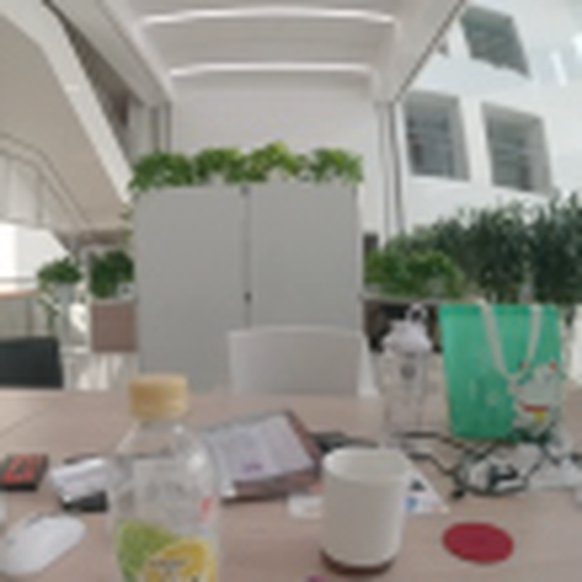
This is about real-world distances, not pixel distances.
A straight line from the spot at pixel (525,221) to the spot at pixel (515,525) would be 13.7 ft long.
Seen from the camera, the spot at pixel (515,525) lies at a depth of 1.5 ft.
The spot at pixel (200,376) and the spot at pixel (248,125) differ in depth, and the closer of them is the spot at pixel (200,376).
